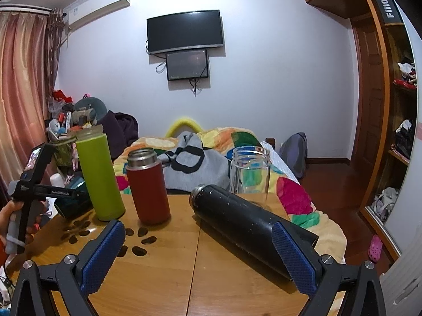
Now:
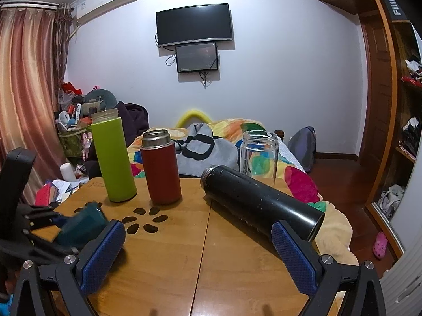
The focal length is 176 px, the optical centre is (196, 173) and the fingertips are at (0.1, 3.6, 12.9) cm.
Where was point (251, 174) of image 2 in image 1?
[242, 186]
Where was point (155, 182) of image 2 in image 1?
[142, 202]
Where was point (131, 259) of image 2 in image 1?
[120, 285]
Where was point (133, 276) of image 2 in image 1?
[124, 303]
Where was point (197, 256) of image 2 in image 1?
[187, 281]
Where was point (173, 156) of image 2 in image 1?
[160, 175]
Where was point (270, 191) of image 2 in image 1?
[261, 212]
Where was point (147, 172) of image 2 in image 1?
[134, 193]
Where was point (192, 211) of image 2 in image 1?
[182, 232]
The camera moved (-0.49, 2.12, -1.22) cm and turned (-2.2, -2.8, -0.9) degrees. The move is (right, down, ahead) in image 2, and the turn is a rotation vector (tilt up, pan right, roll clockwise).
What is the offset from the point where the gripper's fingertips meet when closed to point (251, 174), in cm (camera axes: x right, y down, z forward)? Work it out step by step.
Same point in image 1: (242, 186)
Lens distortion: too large to triangulate
Estimated depth: about 28.4 cm
Right of the camera: about 9.1 cm
Down from the camera: about 0.1 cm
Offset = (right, down, depth) - fingertips = (9.1, 0.1, 28.4) - (0.1, 3.6, 12.9) = (9.0, -3.5, 15.5) cm
If I closed now, would that point be between the fingertips? no
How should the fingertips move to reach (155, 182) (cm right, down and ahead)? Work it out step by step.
Same point in image 1: (142, 202)
Lens distortion: too large to triangulate
Estimated depth: about 29.5 cm
Right of the camera: about -7.1 cm
Down from the camera: about 1.5 cm
Offset = (right, down, depth) - fingertips = (-7.1, 1.5, 29.5) - (0.1, 3.6, 12.9) = (-7.2, -2.1, 16.6) cm
If I closed now, would that point be between the fingertips? no
